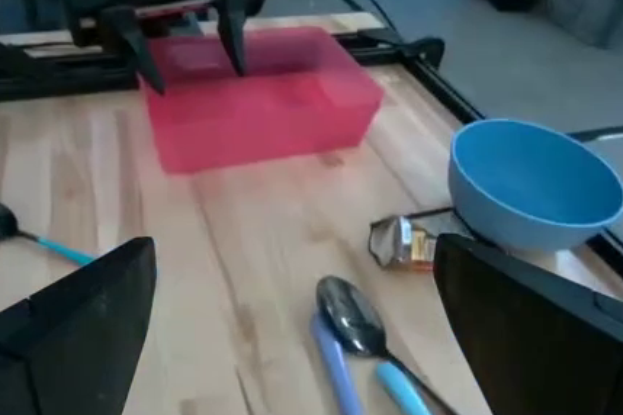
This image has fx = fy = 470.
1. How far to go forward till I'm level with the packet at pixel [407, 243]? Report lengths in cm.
26.4 cm or so.
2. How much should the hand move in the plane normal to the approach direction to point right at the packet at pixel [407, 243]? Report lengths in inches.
You'd move 4.4 in right and 5.4 in down.
